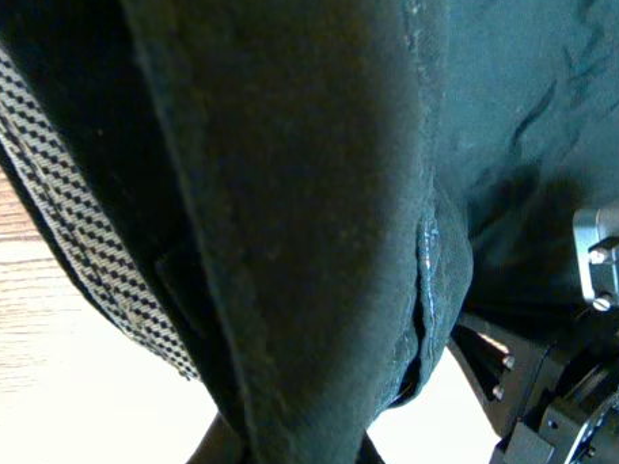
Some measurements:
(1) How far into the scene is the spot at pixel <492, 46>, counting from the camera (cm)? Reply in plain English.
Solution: Measured from the camera, the spot at pixel <492, 46> is 23.3 cm away.
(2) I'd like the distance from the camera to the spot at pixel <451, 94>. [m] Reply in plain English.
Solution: The camera sees the spot at pixel <451, 94> at a depth of 0.238 m.
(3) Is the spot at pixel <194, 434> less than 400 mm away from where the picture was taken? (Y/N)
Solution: Y
